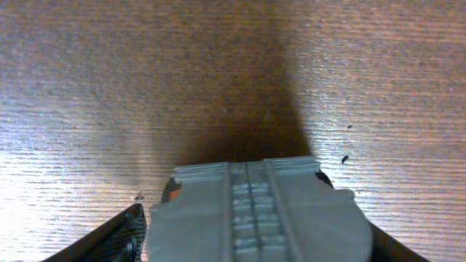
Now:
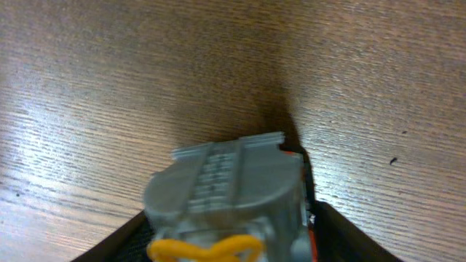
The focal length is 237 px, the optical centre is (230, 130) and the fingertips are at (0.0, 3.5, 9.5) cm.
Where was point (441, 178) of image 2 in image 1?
[397, 169]
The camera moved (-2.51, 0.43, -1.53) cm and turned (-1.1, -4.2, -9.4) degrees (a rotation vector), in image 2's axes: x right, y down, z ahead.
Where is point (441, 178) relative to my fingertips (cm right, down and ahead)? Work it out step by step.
Match in image 1: (397, 169)
Lens distortion: small
Corrected for the turn = (397, 169) rotated by (1.1, 4.2, 9.4) degrees = (415, 196)
Disparity in x = 415 - 441 = -26 px
Pixels from centre = 415 - 230 = 185 px
Depth = (focal length × move right - pixels from centre × move ahead) / disparity = (237 × (-2.51) - 185 × (-1.53)) / (-26) = (-594.87 - (-283.05)) / (-26) = -311.82 / (-26) = 12.0 cm
Right of the camera = (x - centre x) × depth / focal length = (441 - 230) × 12.0 / 237 = 10.7 cm
Down from the camera = (y - centre y) × depth / focal length = (178 - 130) × 12.0 / 237 = 2.4 cm
From the fingertips = (right, down, depth) - fingertips = (10.7, 2.4, 12.0) - (0.0, 3.5, 9.5) = (10.7, -1.1, 2.5) cm
Is that point where the fingertips would close? no
